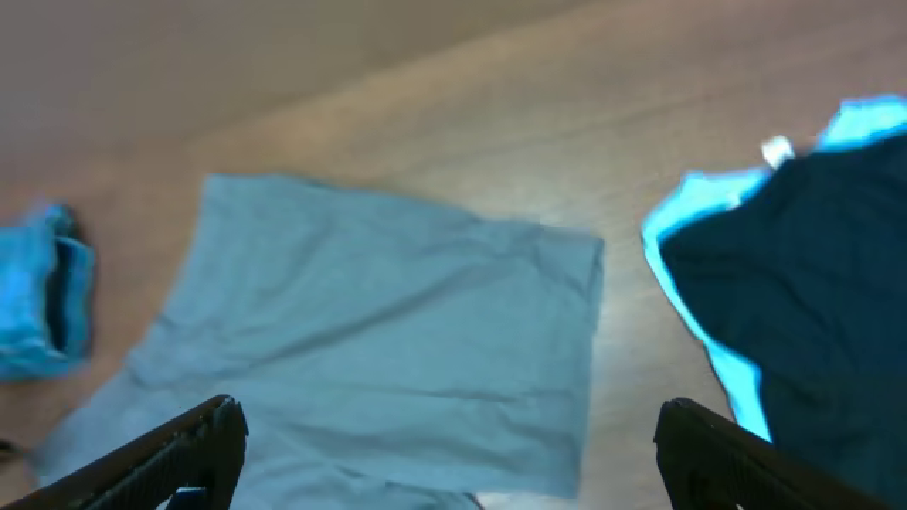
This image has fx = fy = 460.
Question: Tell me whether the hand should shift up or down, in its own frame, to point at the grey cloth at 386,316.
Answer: Down.

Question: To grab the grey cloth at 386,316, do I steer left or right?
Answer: Left.

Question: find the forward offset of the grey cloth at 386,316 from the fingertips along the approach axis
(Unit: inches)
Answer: Roughly 15.0 in.

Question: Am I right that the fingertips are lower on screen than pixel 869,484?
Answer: No.

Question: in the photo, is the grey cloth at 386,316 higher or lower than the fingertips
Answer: Higher.

